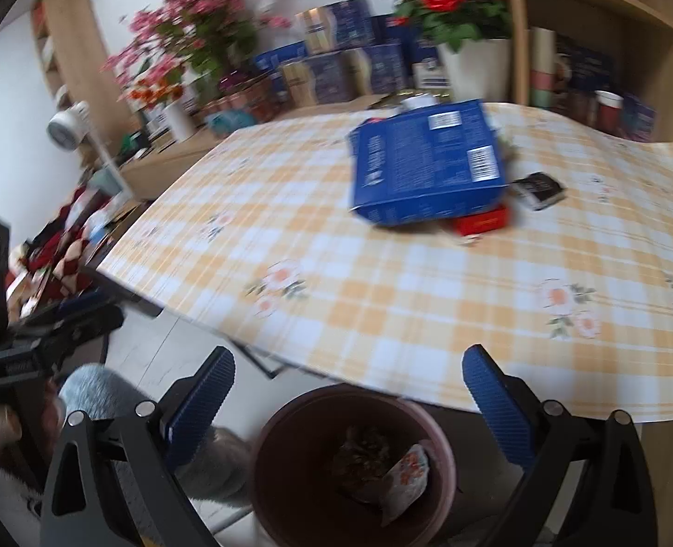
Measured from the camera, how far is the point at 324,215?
34.3cm

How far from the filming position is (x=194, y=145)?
3.154 ft

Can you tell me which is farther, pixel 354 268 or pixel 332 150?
pixel 332 150

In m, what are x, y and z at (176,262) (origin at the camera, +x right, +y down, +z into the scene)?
(-0.230, -0.015, 0.366)

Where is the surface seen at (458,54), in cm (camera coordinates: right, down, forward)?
(24.4, -45.0, 41.6)

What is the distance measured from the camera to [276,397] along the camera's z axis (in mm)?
718

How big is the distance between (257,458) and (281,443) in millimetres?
50

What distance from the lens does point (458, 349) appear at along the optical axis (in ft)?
0.65

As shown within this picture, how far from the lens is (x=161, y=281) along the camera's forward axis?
348 mm

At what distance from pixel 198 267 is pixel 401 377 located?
28.5 cm

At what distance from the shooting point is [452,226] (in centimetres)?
27.9

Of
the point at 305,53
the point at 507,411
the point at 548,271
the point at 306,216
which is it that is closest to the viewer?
the point at 507,411

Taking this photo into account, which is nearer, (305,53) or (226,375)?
(226,375)

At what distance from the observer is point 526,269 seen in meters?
0.22

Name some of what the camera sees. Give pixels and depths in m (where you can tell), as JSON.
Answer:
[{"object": "brown bin", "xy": [275, 441], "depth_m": 0.344}, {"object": "black pack", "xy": [537, 189], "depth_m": 0.263}, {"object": "grey fluffy sleeve", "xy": [94, 386]}, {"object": "red packet", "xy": [482, 219], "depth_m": 0.250}]

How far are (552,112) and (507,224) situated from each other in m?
0.47

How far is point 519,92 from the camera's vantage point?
0.41 meters

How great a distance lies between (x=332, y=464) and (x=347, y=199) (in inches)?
18.03
